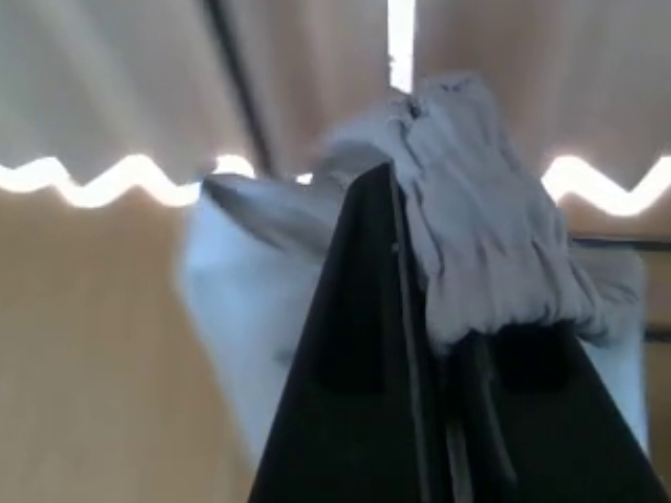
The estimated depth of the spot at (642, 143) from the camera is 3.6 ft.
distance from the spot at (124, 361) to the spot at (76, 38) is roughly 1.8 ft
The spot at (242, 462) lies at roughly 3.7 ft from the camera.
Relative to the camera, the spot at (49, 130) sits at a depth of 4.0 ft.
Looking through the camera, the spot at (124, 361) is about 4.0 ft away.
Subtracting the depth of the spot at (76, 38) from that of the spot at (61, 340) gives 0.9 ft.
In this image, the depth of the spot at (116, 179) is roughly 4.5 ft.
